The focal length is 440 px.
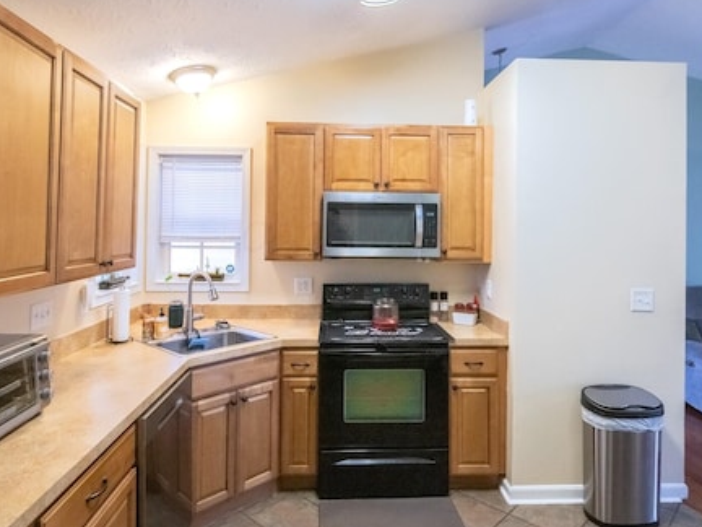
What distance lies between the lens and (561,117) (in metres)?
2.51

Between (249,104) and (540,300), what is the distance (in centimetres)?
229

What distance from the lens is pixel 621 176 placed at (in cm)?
254

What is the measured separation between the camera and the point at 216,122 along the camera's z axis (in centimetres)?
306

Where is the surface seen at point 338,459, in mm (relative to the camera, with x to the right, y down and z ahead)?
(-70, 1093, 2581)

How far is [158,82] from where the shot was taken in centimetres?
272

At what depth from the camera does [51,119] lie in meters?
1.50

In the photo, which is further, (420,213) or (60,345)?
(420,213)

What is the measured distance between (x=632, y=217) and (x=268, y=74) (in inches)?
98.1

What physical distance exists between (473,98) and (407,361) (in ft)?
6.35

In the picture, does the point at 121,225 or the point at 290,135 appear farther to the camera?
the point at 290,135

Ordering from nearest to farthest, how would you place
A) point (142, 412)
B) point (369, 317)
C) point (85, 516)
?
1. point (85, 516)
2. point (142, 412)
3. point (369, 317)

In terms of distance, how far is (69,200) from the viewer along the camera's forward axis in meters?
1.63

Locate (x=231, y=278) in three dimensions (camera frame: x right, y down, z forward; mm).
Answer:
(-843, 101, 3136)

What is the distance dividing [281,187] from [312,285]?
2.48ft

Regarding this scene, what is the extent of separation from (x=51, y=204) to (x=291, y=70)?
6.72 ft

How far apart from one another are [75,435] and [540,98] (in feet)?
8.72

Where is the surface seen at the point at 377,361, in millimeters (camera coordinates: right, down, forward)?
(150, 548, 2560)

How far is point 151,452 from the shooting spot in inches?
67.9

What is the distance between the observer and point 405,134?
283 centimetres

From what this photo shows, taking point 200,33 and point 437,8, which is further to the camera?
point 437,8

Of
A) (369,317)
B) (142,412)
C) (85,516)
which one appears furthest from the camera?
(369,317)

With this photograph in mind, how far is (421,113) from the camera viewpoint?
10.4 feet
